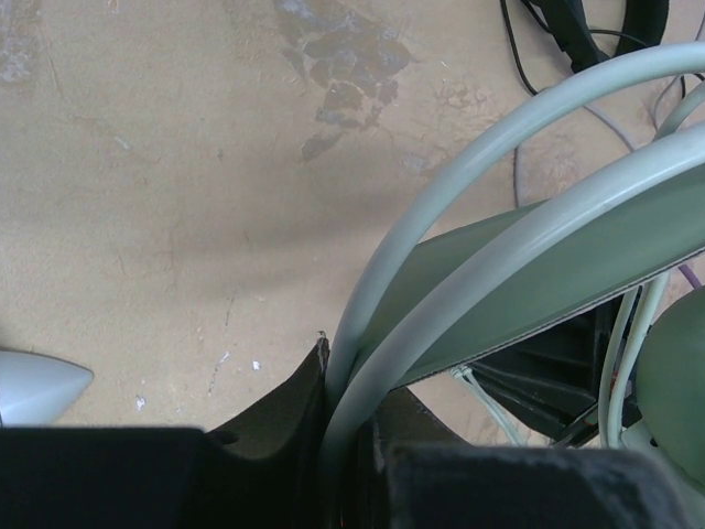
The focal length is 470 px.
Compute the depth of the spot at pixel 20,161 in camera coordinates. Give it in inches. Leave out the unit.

10

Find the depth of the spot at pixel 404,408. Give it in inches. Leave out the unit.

4

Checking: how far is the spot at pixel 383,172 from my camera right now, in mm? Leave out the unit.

347

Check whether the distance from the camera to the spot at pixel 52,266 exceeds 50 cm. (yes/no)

no

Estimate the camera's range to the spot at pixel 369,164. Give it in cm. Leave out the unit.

34

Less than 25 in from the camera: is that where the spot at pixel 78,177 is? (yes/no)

yes

